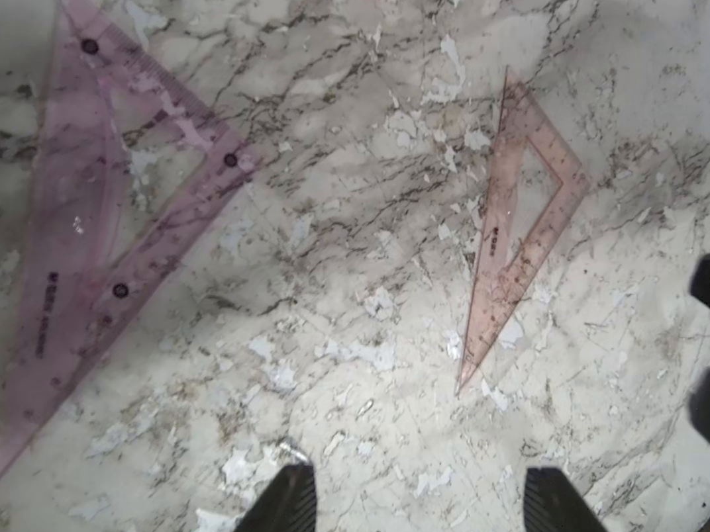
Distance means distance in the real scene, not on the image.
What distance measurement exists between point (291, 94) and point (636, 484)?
264mm

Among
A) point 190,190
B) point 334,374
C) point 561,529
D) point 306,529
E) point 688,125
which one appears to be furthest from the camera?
point 688,125

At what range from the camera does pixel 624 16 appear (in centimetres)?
20.3

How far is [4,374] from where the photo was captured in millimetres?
145

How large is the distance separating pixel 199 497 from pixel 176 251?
7.9 centimetres

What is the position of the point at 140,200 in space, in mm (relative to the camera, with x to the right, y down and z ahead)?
(-66, -20, 150)

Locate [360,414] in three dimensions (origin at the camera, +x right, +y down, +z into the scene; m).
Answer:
(0.004, 0.055, 0.182)

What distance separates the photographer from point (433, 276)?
18.5 centimetres

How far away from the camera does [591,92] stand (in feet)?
0.661

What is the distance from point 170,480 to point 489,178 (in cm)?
15.9

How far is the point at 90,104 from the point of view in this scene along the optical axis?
0.468ft

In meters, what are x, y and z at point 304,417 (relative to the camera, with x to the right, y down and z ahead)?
(-0.017, 0.052, 0.175)

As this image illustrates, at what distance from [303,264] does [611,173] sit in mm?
162

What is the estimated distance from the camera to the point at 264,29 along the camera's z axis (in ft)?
0.507

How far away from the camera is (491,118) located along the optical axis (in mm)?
186

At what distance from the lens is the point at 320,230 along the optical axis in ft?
0.552

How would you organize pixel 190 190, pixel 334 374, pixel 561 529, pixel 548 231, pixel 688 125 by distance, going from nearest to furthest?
1. pixel 561 529
2. pixel 190 190
3. pixel 334 374
4. pixel 548 231
5. pixel 688 125

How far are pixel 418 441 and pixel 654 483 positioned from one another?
0.163 meters

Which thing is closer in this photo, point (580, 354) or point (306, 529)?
point (306, 529)

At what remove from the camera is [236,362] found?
16.5 centimetres

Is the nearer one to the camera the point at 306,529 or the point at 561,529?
the point at 561,529

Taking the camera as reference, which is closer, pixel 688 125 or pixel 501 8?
pixel 501 8

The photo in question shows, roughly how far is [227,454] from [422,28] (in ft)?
0.545
